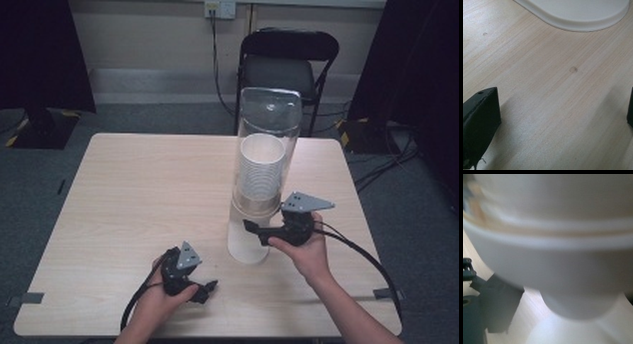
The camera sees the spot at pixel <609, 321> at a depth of 190 mm.
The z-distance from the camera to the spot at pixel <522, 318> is 225 mm.
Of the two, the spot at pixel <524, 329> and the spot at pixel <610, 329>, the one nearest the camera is the spot at pixel <610, 329>.
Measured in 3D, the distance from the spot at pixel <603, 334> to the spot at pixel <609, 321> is 19 mm.
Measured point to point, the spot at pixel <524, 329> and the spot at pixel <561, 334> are 53 mm apart.
